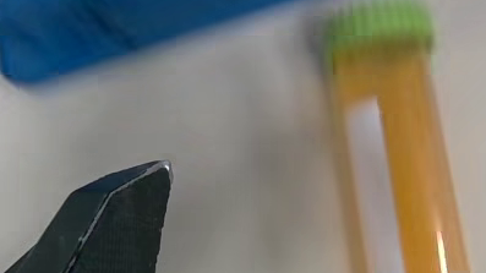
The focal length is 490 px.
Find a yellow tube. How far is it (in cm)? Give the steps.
Pixel: (396, 179)
Endpoints: (348, 218), (454, 201)
Span in pixels = √((454 − 348)² + (218 − 201)²) = 107 px
Real span ≈ 3.4 cm
Distance = focal length × real span / span in pixels = 490 × 3.4 / 107 = 15.6 cm
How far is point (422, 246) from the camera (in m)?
0.14
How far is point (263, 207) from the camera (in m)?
0.16
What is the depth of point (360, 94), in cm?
15.4
